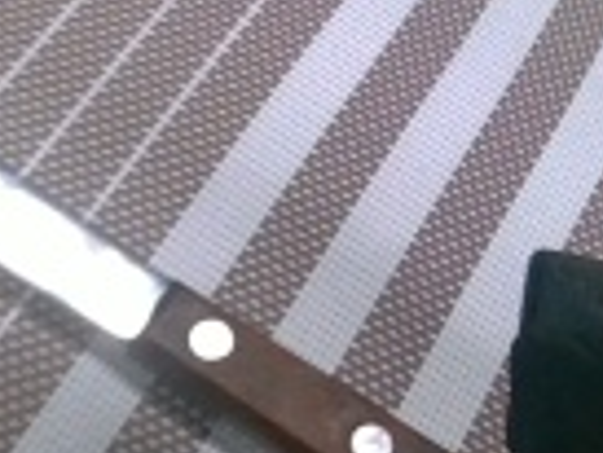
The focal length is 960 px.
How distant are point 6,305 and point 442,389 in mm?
71

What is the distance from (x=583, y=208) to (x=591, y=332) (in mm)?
94

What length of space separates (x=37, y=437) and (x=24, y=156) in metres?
0.046

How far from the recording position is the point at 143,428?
141 millimetres

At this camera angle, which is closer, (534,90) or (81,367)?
(81,367)

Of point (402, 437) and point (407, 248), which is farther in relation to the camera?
point (407, 248)

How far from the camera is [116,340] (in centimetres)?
14.5

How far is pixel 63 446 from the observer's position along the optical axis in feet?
0.446

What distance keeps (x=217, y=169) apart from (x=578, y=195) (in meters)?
0.067

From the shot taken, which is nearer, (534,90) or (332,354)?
(332,354)

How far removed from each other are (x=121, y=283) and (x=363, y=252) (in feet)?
0.139

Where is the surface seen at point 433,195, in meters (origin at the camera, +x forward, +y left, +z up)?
(0.174, -0.022, 0.005)

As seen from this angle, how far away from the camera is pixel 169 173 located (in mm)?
159

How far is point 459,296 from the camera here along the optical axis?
16.8 cm

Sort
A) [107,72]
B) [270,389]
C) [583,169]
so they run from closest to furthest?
[270,389] → [107,72] → [583,169]

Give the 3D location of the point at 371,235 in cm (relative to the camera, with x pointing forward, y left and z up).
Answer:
(16.7, -1.1, -0.2)

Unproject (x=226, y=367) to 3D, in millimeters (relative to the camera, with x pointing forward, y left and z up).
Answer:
(140, 11, -21)

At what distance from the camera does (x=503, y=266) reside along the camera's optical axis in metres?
0.173

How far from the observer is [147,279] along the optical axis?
0.483ft

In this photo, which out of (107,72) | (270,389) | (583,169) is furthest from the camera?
(583,169)

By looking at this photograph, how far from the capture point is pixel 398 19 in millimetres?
188

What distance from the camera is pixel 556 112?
0.624 ft

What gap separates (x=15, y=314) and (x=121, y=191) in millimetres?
27
